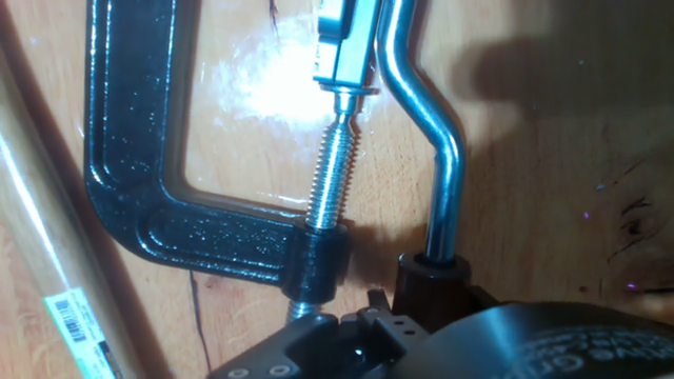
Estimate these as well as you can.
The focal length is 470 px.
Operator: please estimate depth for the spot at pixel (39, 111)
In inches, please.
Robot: 9.5 inches
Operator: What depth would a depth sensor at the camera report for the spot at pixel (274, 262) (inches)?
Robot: 9.3 inches
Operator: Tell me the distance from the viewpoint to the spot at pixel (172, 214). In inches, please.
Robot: 9.3 inches
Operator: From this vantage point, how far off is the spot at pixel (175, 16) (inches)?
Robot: 8.5 inches
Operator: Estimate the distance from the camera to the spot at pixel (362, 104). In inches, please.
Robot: 9.1 inches
